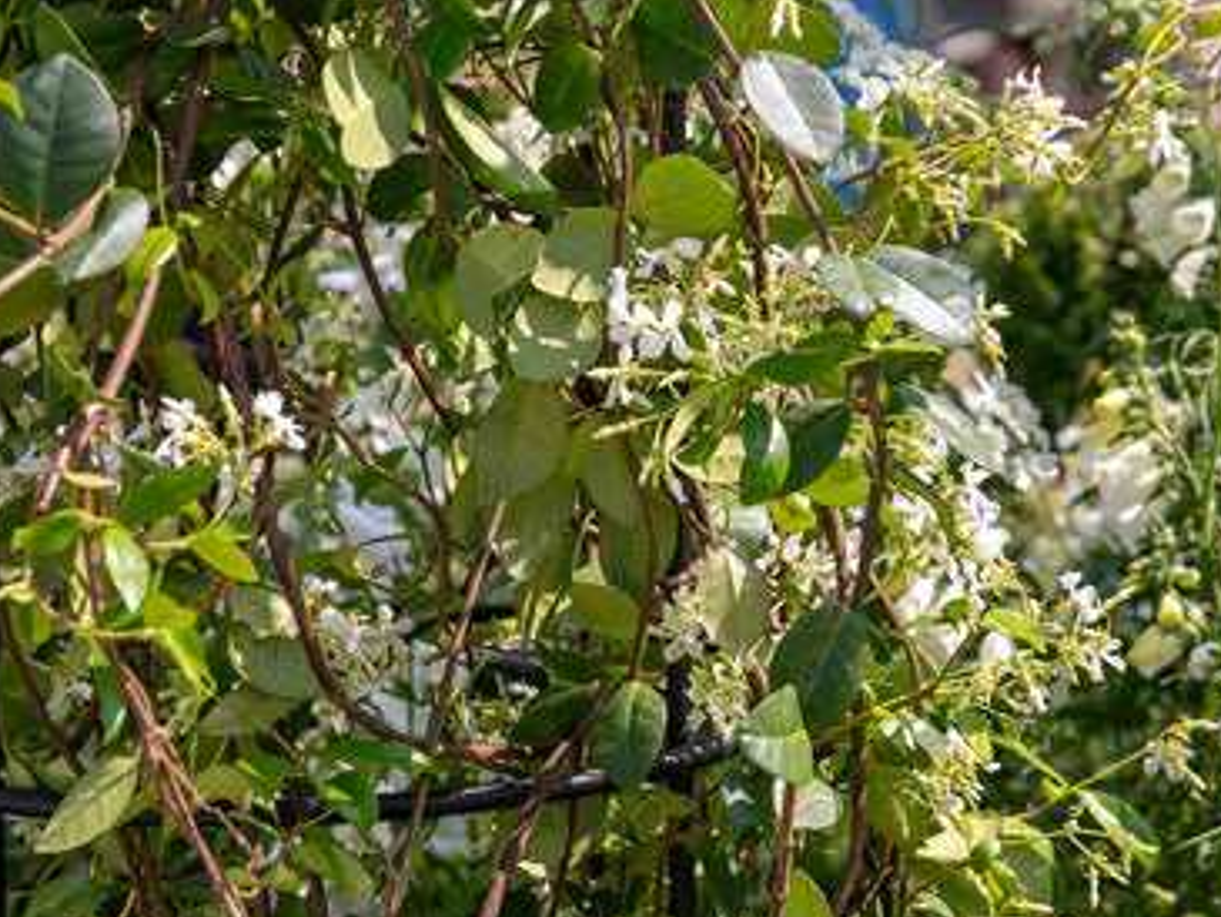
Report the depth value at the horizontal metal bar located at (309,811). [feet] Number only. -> 4.7
